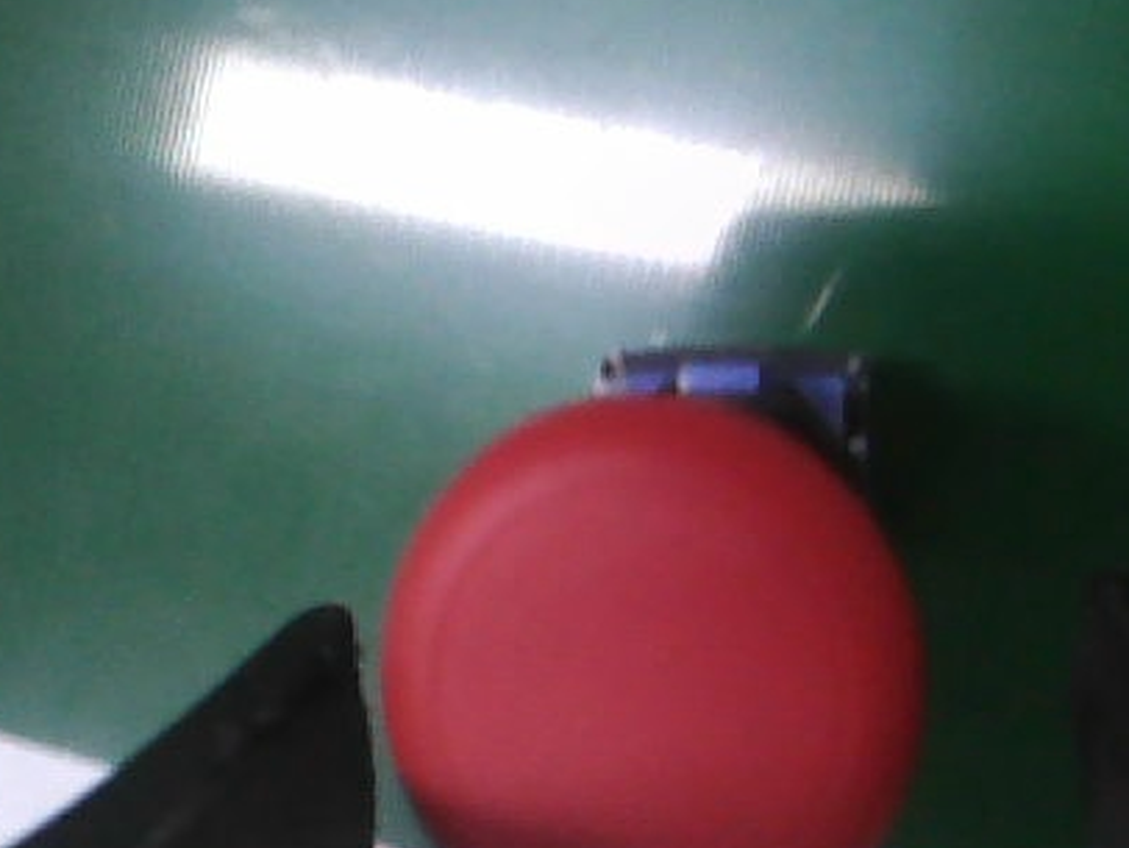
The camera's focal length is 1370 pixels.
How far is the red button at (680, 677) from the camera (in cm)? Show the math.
Actual span ≈ 3.8 cm
Endpoints: (385, 677), (921, 677)
Span in pixels = 921 - 385 = 536 px
Distance = focal length * actual span / span in pixels = 1370 * 3.8 / 536 = 9.7 cm
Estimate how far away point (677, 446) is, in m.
0.10
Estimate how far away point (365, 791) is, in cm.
10.9
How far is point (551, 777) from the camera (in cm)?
9.4
